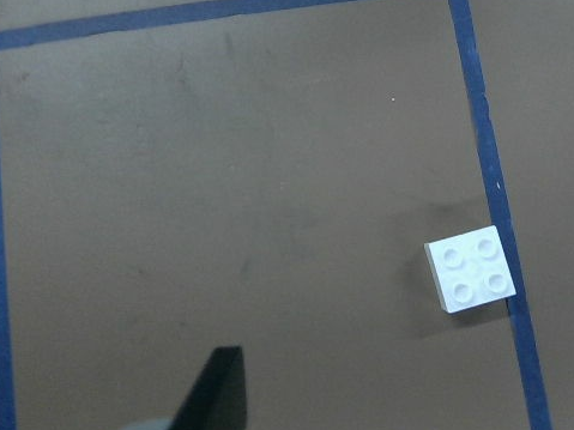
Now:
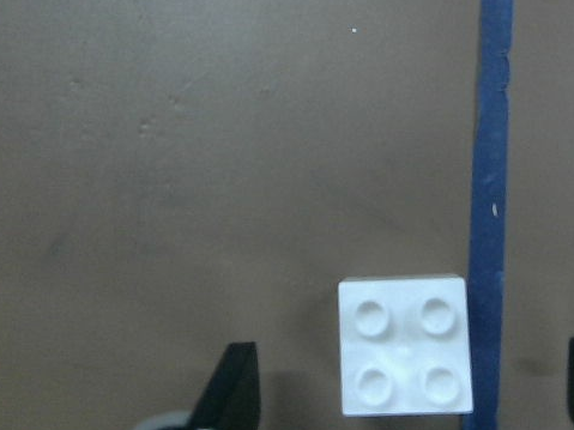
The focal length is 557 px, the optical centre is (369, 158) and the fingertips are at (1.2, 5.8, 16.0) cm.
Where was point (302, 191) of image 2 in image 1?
[385, 200]
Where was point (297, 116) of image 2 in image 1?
[372, 157]
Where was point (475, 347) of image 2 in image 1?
[508, 261]
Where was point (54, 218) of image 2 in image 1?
[241, 250]
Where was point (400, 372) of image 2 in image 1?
[474, 282]
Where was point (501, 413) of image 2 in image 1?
[528, 296]
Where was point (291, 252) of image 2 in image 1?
[388, 236]
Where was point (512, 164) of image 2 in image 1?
[501, 157]
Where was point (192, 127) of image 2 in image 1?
[310, 177]
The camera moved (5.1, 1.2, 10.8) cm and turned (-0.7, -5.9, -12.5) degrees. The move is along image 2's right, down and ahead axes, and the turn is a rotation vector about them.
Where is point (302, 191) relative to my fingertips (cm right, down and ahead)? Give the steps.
Same point in image 1: (385, 200)
Lens distortion: small
Corrected for the turn = (385, 200) rotated by (0.7, 5.9, 12.5) degrees = (433, 202)
Disparity in x = 433 - 302 = 131 px
Pixels from centre = 433 - 369 = 64 px
Depth = (focal length · move right - pixels from centre · move ahead) / disparity = (557 · 5.1 - 64 · 10.8) / 131 = (2840.7 - 691.2) / 131 = 2149.5 / 131 = 16.4 cm
Right of the camera = (x - centre x) · depth / focal length = (302 - 369) · 16.4 / 557 = -2.0 cm
Down from the camera = (y - centre y) · depth / focal length = (191 - 158) · 16.4 / 557 = 1.0 cm
From the fingertips = (right, down, depth) - fingertips = (-2.0, 1.0, 16.4) - (1.2, 5.8, 16.0) = (-3.2, -4.8, 0.4) cm
Would the fingertips close on that exact spot? no
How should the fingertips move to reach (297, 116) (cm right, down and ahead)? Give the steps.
Same point in image 1: (372, 157)
Lens distortion: small
Corrected for the turn = (372, 157) rotated by (0.7, 5.9, 12.5) degrees = (430, 157)
Disparity in x = 430 - 297 = 133 px
Pixels from centre = 430 - 369 = 61 px
Depth = (focal length · move right - pixels from centre · move ahead) / disparity = (557 · 5.1 - 61 · 10.8) / 133 = (2840.7 - 658.8) / 133 = 2181.9 / 133 = 16.4 cm
Right of the camera = (x - centre x) · depth / focal length = (297 - 369) · 16.4 / 557 = -2.1 cm
Down from the camera = (y - centre y) · depth / focal length = (116 - 158) · 16.4 / 557 = -1.2 cm
From the fingertips = (right, down, depth) - fingertips = (-2.1, -1.2, 16.4) - (1.2, 5.8, 16.0) = (-3.3, -7.0, 0.4) cm
Would the fingertips close on that exact spot? no
